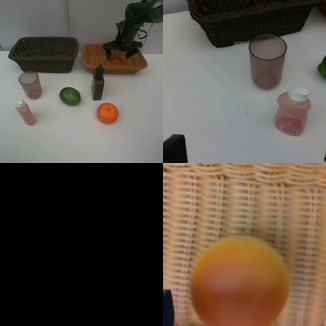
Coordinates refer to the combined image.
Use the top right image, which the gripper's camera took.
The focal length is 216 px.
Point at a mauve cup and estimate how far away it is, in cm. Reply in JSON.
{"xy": [267, 61], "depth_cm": 37.2}
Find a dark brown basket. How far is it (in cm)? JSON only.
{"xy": [252, 22], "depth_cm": 48.8}
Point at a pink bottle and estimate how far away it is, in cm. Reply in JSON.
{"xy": [293, 112], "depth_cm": 33.0}
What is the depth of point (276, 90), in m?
0.460
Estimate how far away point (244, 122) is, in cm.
41.3
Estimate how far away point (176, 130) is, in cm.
40.6
